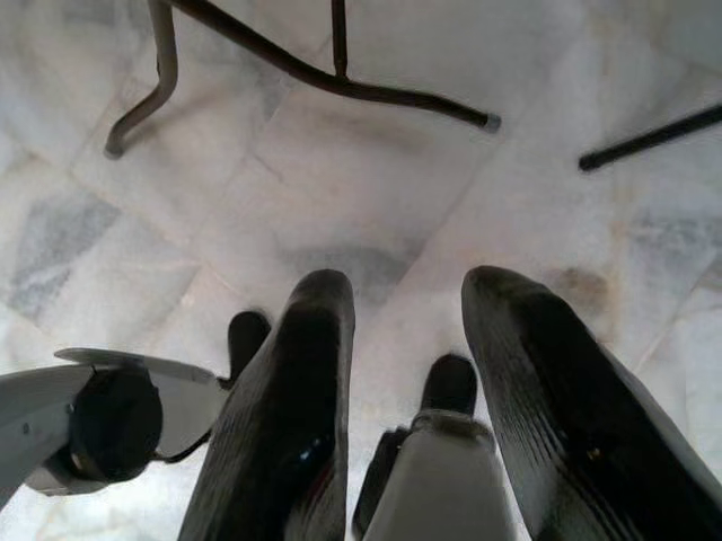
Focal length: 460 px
Of the two, pixel (170, 115) and pixel (687, 178), which is closest to the camera?
=> pixel (687, 178)
How far into the scene is pixel (686, 173), counting from the camera (millimetres)?
=> roughly 603 millimetres
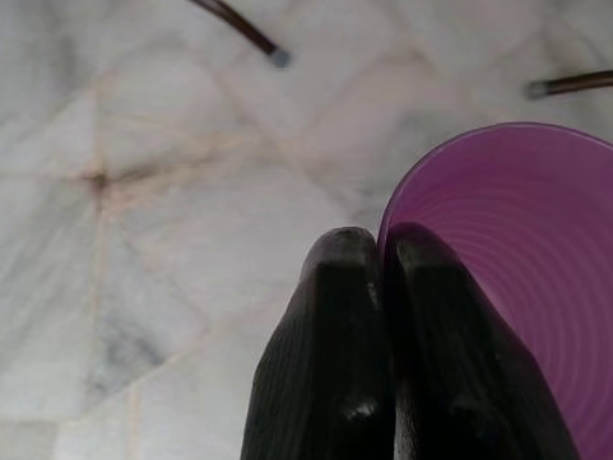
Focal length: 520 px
Of the two, pixel (439, 66) and pixel (210, 396), which is closest to the camera?
=> pixel (210, 396)
How far into the scene is pixel (603, 41), counting from the camera (millimetres)?
=> roughly 785 millimetres
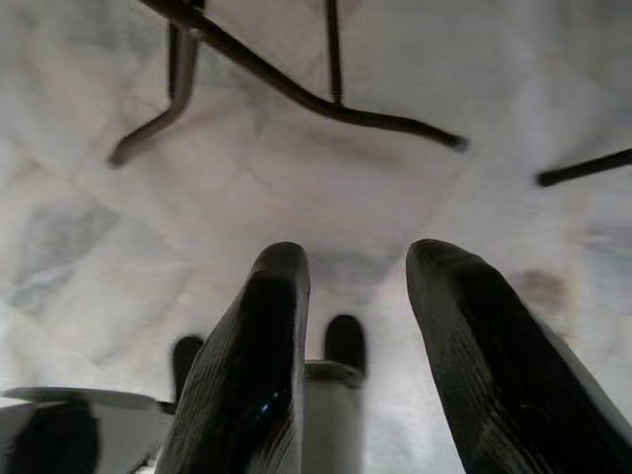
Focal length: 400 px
Of the two, pixel (61, 151) and pixel (557, 340), which is closest to the camera?
=> pixel (557, 340)
How far into the scene is pixel (351, 310), counting from the camera (millimetres)?
=> roughly 653 millimetres
